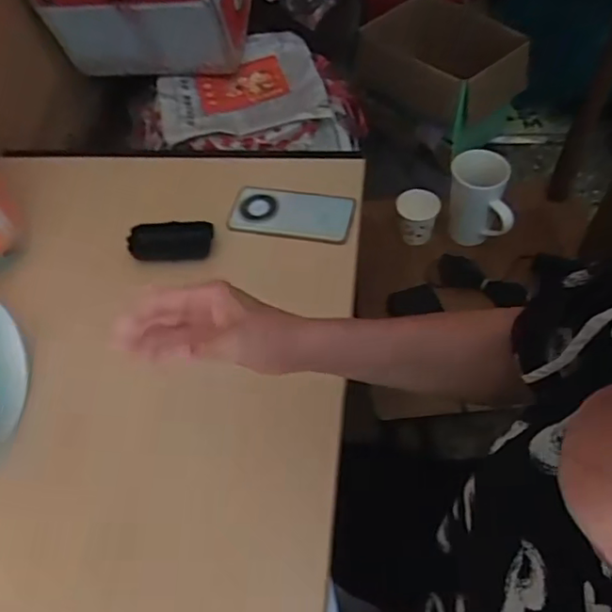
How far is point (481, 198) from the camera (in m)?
0.952
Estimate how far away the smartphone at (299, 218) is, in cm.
81.5
